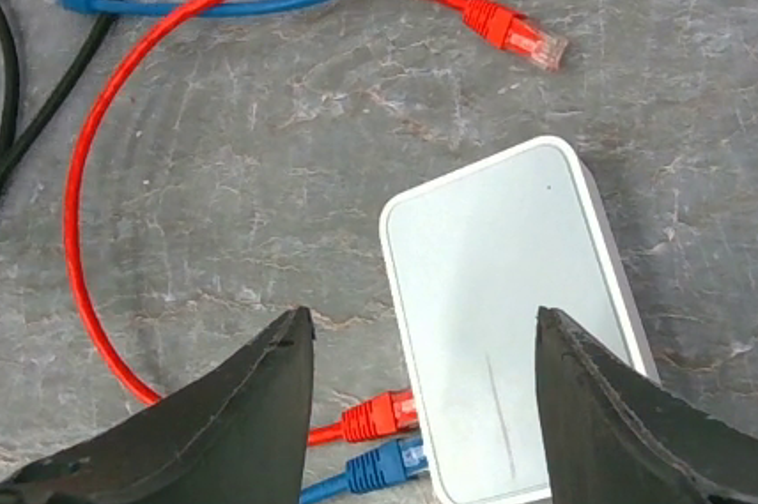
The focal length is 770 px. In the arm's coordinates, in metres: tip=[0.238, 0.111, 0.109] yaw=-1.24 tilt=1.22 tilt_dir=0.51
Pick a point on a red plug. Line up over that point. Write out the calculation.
Red plug: pixel (498, 22)
Where the gripper would land: (568, 377)
Gap right in the picture ≈ -0.015 m
Gap up in the picture ≈ 0.125 m
Picture right, in the arm's axes = (cos(yaw), sin(yaw)) = (cos(-1.24), sin(-1.24)) = (0.325, -0.946)
Picture up, in the arm's axes = (-sin(yaw), cos(yaw)) = (0.946, 0.325)
Move = gap right * picture right + gap up * picture up = -0.015 * (0.325, -0.946) + 0.125 * (0.946, 0.325) = (0.113, 0.055) m
New position = tip + move = (0.238, 0.111) + (0.113, 0.055) = (0.351, 0.166) m
Length of the move = sqrt(0.113^2 + 0.055^2) = 0.126 m
Lined up already (within 0.02 m)? 0.126 >= 0.02, so no
